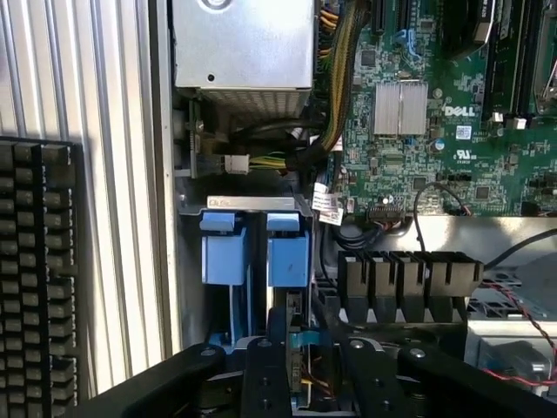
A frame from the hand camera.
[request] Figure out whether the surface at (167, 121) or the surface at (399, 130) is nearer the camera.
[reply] the surface at (167, 121)
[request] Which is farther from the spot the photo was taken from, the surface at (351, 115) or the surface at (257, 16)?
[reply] the surface at (351, 115)
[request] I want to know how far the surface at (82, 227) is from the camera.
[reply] 333 mm
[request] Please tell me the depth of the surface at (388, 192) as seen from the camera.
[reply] 311 mm
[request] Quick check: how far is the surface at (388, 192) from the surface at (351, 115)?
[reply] 77 mm
